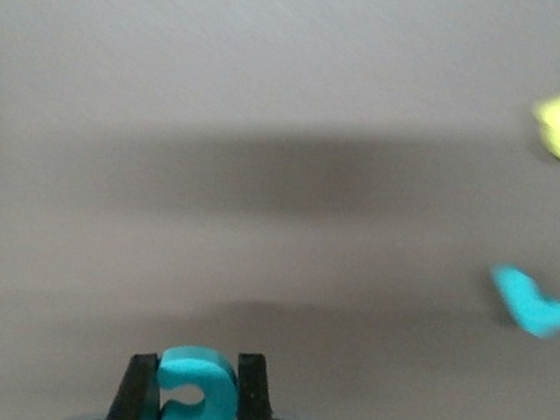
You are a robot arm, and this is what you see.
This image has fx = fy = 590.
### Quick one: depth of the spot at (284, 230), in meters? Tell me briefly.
The range from the camera to the spot at (284, 230) is 0.22 m.

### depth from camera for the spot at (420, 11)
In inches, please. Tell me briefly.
Measured from the camera, the spot at (420, 11) is 8 in away.

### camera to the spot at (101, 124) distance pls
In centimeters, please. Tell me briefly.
From where the picture was taken, the spot at (101, 124) is about 21 cm away.

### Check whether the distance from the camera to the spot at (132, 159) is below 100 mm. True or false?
False.

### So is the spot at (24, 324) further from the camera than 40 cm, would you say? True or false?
False.

